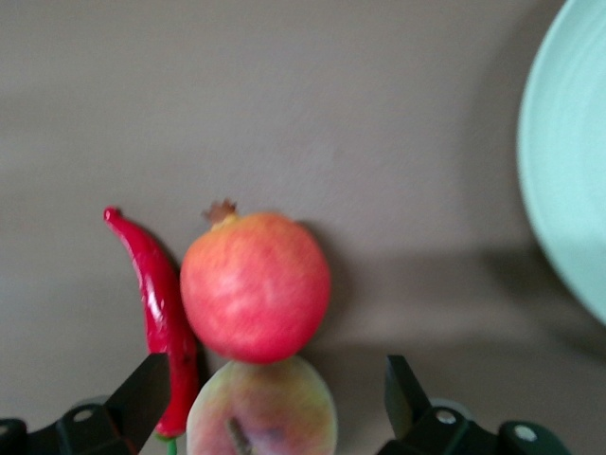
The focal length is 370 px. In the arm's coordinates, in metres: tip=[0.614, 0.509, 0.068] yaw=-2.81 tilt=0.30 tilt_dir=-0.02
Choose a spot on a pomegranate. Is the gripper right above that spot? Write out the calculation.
Pomegranate: at (256, 275)
Spot straight below the gripper: (289, 352)
Offset right in the image ≈ -0.013 m
Offset up in the image ≈ 0.038 m
Image right, in the arm's axes = (cos(yaw), sin(yaw)) = (cos(-2.81), sin(-2.81)) = (-0.946, -0.326)
Image up, in the arm's axes = (-sin(yaw), cos(yaw)) = (0.326, -0.946)
Move = offset right * image right + offset up * image up = -0.013 * (-0.946, -0.326) + 0.038 * (0.326, -0.946) = (0.025, -0.032) m
Target = tip + move = (0.614, 0.509) + (0.025, -0.032) = (0.639, 0.477) m
Distance to move = sqrt(0.025^2 + (-0.032)^2) = 0.041 m
Lined up (within 0.02 m)? 0.041 >= 0.02, so no
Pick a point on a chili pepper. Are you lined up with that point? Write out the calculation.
Chili pepper: at (169, 332)
Spot straight below the gripper: (289, 352)
Offset right in the image ≈ -0.096 m
Offset up in the image ≈ -0.008 m, after correcting for the viewing angle (in raw pixels, the point is above the landing spot)
Image right, in the arm's axes = (cos(yaw), sin(yaw)) = (cos(-2.81), sin(-2.81)) = (-0.946, -0.326)
Image up, in the arm's axes = (-sin(yaw), cos(yaw)) = (0.326, -0.946)
Move = offset right * image right + offset up * image up = -0.096 * (-0.946, -0.326) + (-0.008) * (0.326, -0.946) = (0.088, 0.039) m
Target = tip + move = (0.614, 0.509) + (0.088, 0.039) = (0.702, 0.548) m
Distance to move = sqrt(0.088^2 + 0.039^2) = 0.096 m
Lined up (within 0.02 m)? 0.096 >= 0.02, so no
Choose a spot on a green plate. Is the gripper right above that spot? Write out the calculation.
Green plate: at (562, 114)
Spot straight below the gripper: (289, 352)
Offset right in the image ≈ 0.130 m
Offset up in the image ≈ 0.115 m
Image right, in the arm's axes = (cos(yaw), sin(yaw)) = (cos(-2.81), sin(-2.81)) = (-0.946, -0.326)
Image up, in the arm's axes = (-sin(yaw), cos(yaw)) = (0.326, -0.946)
Move = offset right * image right + offset up * image up = 0.130 * (-0.946, -0.326) + 0.115 * (0.326, -0.946) = (-0.085, -0.151) m
Target = tip + move = (0.614, 0.509) + (-0.085, -0.151) = (0.529, 0.358) m
Distance to move = sqrt((-0.085)^2 + (-0.151)^2) = 0.173 m
Lined up (within 0.02 m)? 0.173 >= 0.02, so no
